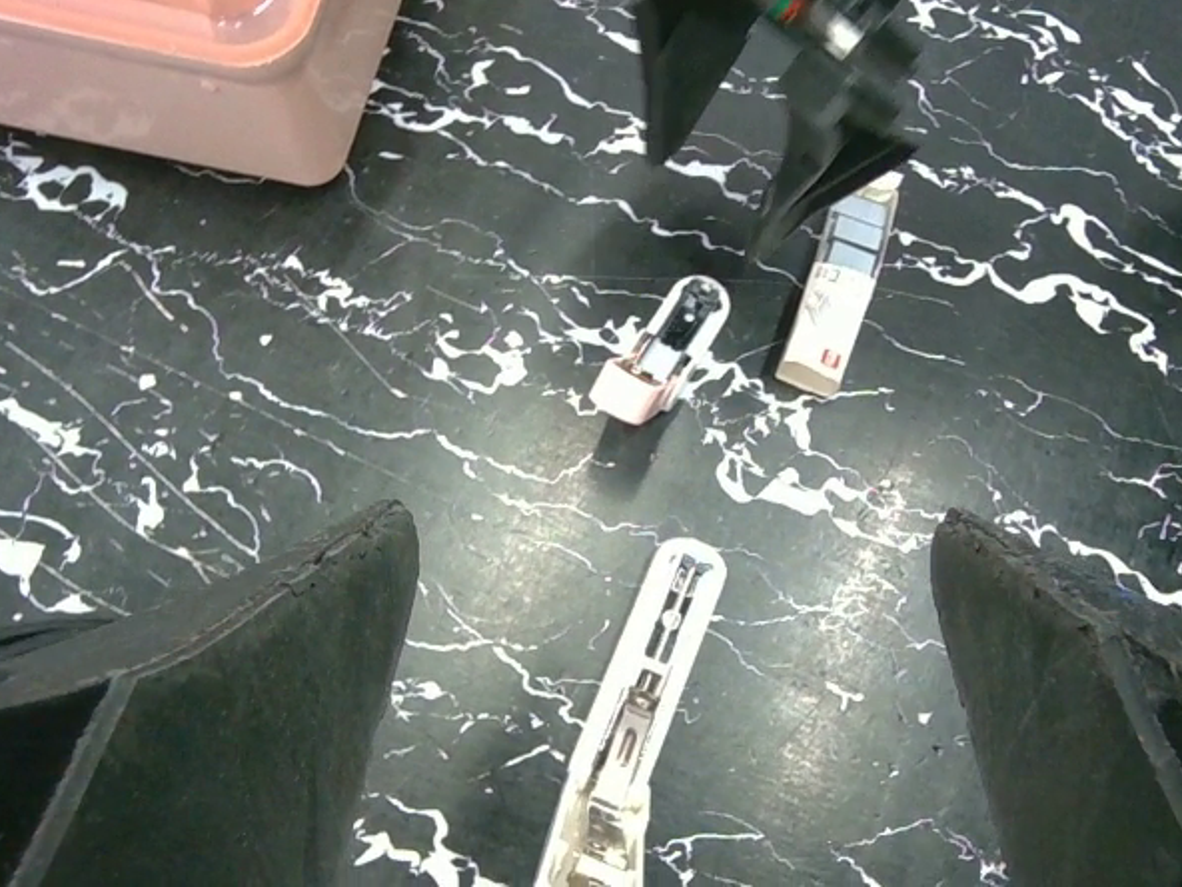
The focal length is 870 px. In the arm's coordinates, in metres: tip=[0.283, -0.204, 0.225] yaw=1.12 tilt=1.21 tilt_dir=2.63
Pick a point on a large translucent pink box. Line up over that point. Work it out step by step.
Large translucent pink box: at (174, 42)
Spot straight below the gripper: (606, 625)
Error right in the image ≈ -0.150 m
Error up in the image ≈ 0.173 m
Image right, in the arm's axes = (cos(yaw), sin(yaw)) = (cos(1.12), sin(1.12)) = (0.436, 0.900)
Image up, in the arm's axes = (-sin(yaw), cos(yaw)) = (-0.900, 0.436)
Move = error right × image right + error up × image up = -0.150 × (0.436, 0.900) + 0.173 × (-0.900, 0.436) = (-0.221, -0.060) m
New position = tip + move = (0.283, -0.204) + (-0.221, -0.060) = (0.062, -0.264) m
Length of the move = √((-0.221)² + (-0.060)²) = 0.229 m
Already lined up (within 0.02 m)? 0.229 ≥ 0.02, so no
